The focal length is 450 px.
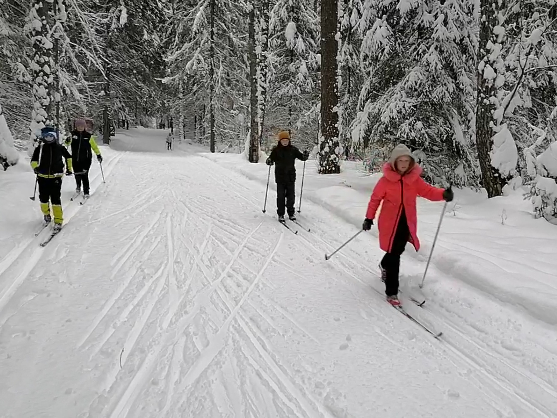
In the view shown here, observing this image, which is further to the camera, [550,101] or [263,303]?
[550,101]

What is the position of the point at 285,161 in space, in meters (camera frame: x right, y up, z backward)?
(0.17, 1.00, -9.60)

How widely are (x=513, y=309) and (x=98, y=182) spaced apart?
43.6 feet

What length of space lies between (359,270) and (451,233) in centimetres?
217

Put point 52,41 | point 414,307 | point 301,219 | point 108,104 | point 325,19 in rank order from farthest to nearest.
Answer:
point 108,104
point 52,41
point 325,19
point 301,219
point 414,307

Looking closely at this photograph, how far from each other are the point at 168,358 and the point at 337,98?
12.0 metres

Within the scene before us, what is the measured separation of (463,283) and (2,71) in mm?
19730

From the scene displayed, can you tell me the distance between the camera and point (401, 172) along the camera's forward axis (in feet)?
16.8

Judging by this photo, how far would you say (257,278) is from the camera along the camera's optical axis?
19.3 feet

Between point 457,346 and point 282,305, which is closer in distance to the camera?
point 457,346

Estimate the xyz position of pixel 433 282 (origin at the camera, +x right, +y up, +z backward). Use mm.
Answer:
(1936, -927, -5455)

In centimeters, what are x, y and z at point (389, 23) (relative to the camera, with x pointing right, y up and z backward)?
(276, 464, -1103)

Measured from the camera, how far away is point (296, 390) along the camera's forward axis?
3.39 metres

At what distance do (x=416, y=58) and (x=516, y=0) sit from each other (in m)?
2.63

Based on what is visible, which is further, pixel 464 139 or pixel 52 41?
pixel 52 41

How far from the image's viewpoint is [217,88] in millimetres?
29086

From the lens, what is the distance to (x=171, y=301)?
5157mm

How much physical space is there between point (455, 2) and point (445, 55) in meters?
1.20

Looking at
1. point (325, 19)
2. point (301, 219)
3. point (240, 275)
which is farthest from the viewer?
point (325, 19)

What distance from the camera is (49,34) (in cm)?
1687

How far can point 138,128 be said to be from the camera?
172ft

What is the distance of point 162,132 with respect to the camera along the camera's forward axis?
1961 inches

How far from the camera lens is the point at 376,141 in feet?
37.1
